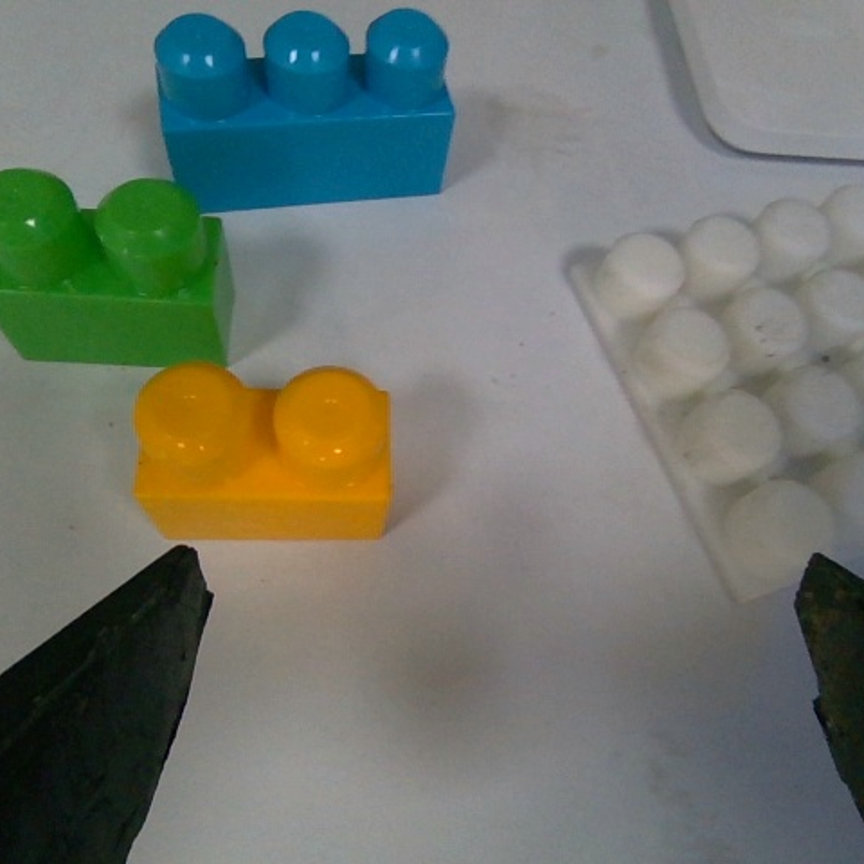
Question: The yellow block sits on which side of the fingers, left or right?
Answer: left

Question: From the camera, how far is the yellow block?
Answer: about 17.5 centimetres

Question: Tell me how to nudge the arm so it's aiming right at the green brick.
Answer: left: 9.9 centimetres and up: 1.0 centimetres

Question: How far in front of the tool tip does the green brick sit along the gripper's pointing direction, ignoring sideways offset?
Answer: about 11.3 centimetres

